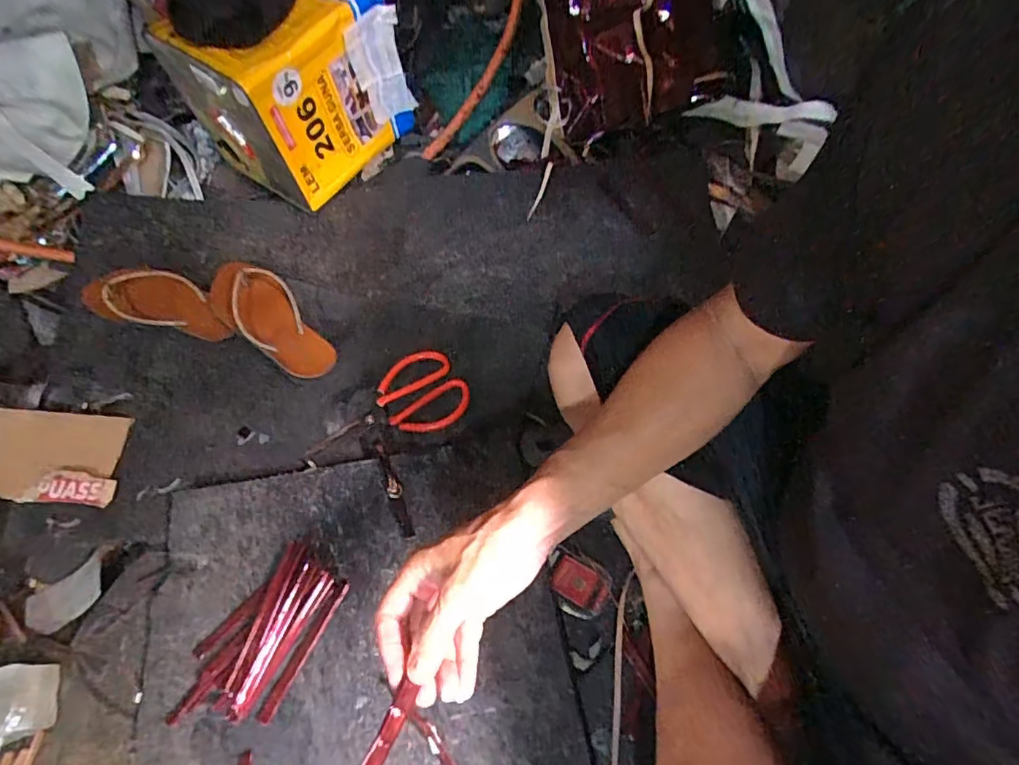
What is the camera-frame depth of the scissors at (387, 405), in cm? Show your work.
Edges: (306, 452), (464, 415)
Physical size across the view ≈ 21.2 cm
Size in pixels = √((464 - 306)² + (452 - 415)²) = 162 px
Focal length ≈ 530 px
Depth = focal length · physical size / size in pixels = 530 · 21.2 / 162 = 69.4 cm
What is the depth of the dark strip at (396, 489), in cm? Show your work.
Edges: (379, 441), (408, 539)
Physical size across the view ≈ 12.1 cm
Size in pixels = √((408 - 379)² + (539 - 441)²) = 102 px
Depth = focal length · physical size / size in pixels = 530 · 12.1 / 102 = 62.9 cm
